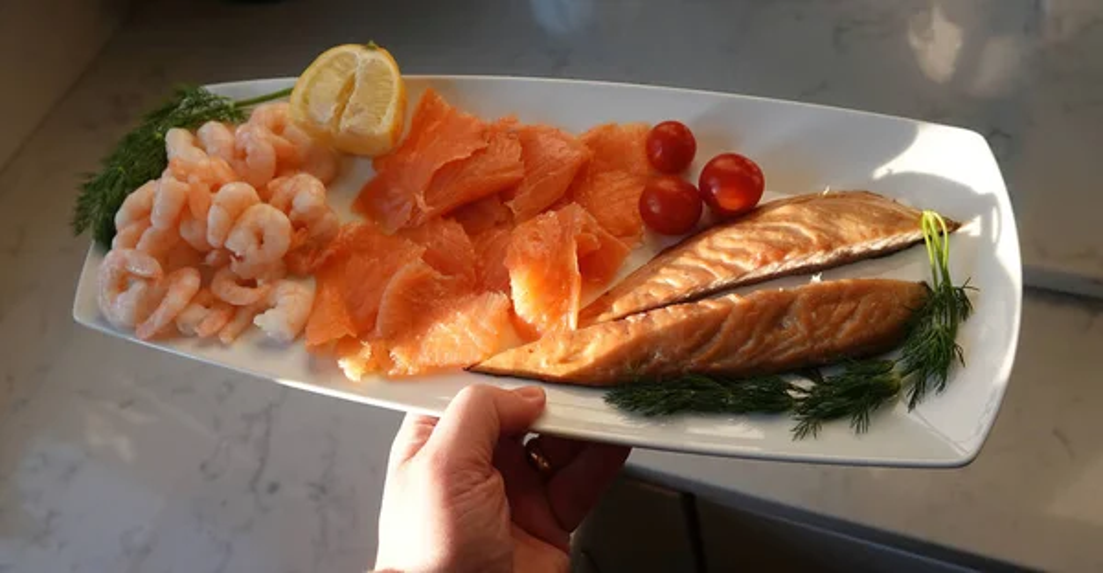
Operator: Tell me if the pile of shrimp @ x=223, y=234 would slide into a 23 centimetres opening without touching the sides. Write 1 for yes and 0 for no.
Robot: 1
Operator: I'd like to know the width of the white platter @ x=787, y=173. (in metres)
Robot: 0.154
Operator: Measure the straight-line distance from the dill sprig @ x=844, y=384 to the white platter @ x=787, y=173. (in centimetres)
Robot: 12.8
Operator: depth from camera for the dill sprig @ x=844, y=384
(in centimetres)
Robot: 60.2
